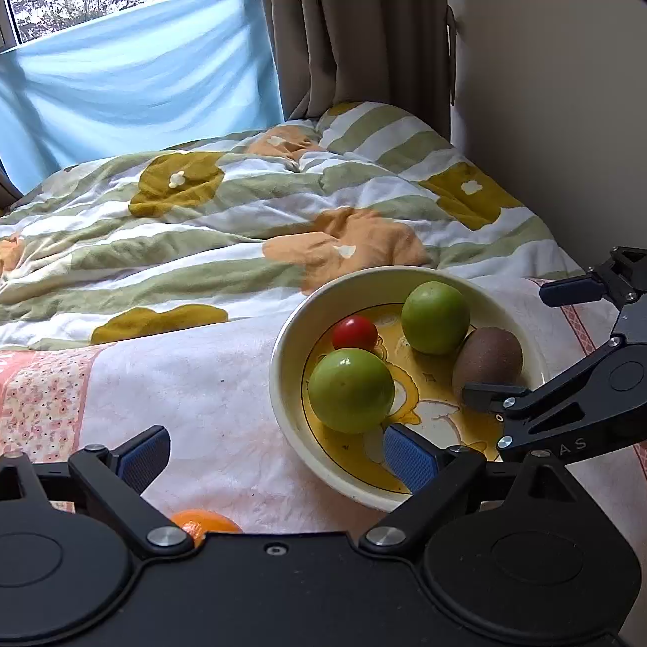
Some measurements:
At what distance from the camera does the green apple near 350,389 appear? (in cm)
21.2
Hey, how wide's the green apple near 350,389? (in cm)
5.2
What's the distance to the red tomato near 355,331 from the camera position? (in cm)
26.1
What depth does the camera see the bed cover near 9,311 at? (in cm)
68.5
